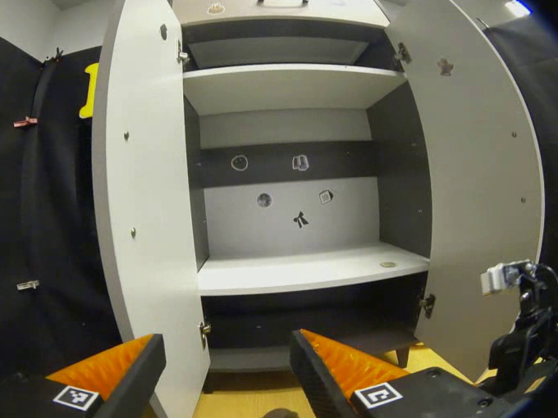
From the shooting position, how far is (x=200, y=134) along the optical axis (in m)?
0.687

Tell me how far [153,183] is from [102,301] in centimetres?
87.0

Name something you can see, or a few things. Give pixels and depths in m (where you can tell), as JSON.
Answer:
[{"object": "cabinet", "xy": [292, 275], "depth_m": 0.482}, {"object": "handle", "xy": [282, 0]}]

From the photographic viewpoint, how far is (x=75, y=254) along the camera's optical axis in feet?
2.480

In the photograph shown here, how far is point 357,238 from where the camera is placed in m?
0.753

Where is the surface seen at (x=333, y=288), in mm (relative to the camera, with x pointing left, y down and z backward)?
(-167, 260, -724)

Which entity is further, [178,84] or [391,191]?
[391,191]

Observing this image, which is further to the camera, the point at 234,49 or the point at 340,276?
the point at 234,49

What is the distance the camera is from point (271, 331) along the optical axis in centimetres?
57.9

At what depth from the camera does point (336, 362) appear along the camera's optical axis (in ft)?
0.346

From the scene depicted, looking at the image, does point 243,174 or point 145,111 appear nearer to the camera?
point 145,111

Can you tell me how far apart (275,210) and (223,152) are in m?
0.233

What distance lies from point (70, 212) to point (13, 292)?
418 mm

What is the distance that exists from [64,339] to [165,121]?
3.446 ft

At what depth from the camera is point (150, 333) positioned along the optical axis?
0.692ft

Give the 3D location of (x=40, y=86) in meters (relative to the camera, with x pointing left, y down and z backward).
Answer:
(0.981, -0.632, -0.650)

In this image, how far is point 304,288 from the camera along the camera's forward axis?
442 millimetres

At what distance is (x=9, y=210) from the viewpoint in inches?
21.20
